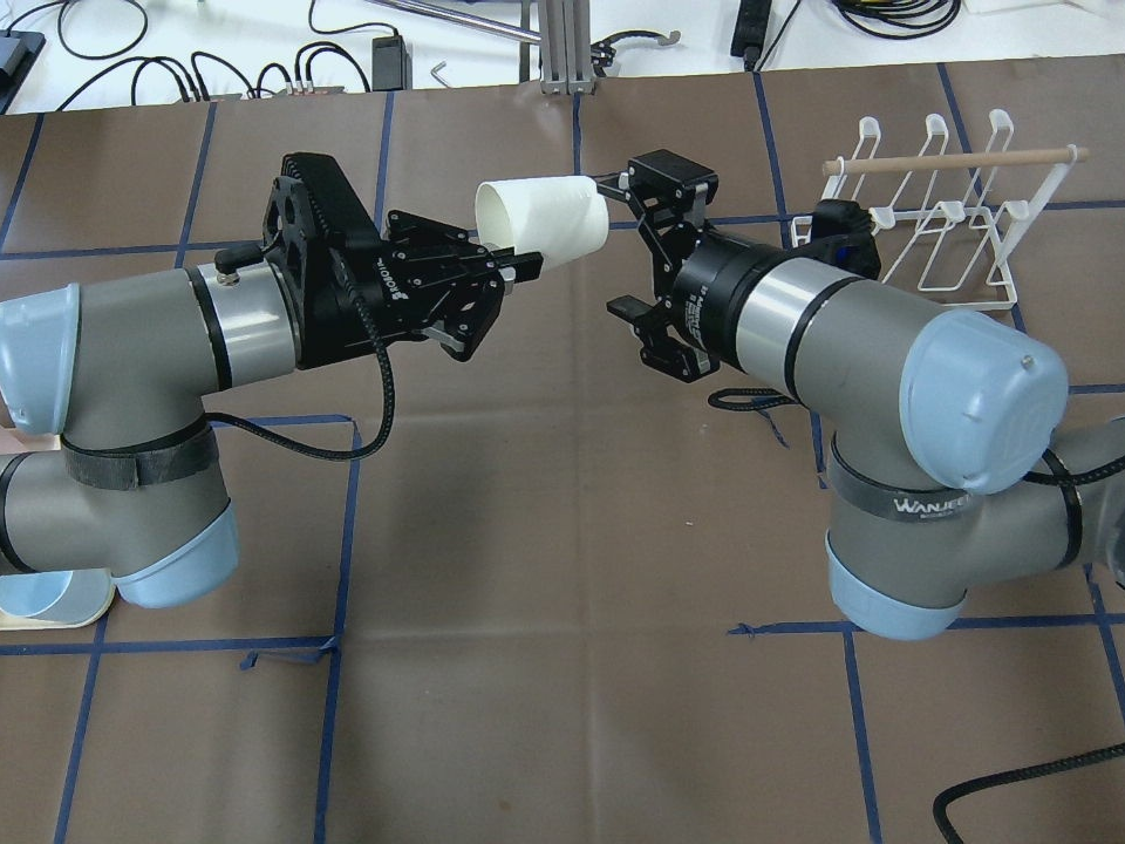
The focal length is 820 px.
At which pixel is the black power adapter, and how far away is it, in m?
(391, 61), 1.203 m
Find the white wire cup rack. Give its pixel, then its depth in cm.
(986, 201), 92.3 cm
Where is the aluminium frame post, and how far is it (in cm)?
(565, 25), 97.3 cm
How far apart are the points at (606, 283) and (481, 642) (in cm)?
42.7
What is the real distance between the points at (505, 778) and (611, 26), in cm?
104.4
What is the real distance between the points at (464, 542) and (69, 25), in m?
1.125
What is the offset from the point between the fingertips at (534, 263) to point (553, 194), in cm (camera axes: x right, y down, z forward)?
1.4, -4.9, -0.4
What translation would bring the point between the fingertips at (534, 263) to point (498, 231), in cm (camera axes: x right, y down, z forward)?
-3.0, -3.4, 4.7
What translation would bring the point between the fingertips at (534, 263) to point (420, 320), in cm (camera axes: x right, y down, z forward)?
-7.1, 5.1, -7.4
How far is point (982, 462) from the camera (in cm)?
36.0
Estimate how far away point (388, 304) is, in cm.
52.0
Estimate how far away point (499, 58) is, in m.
1.218
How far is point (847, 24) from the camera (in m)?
1.212
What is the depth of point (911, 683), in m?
0.749
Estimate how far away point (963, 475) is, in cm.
36.3
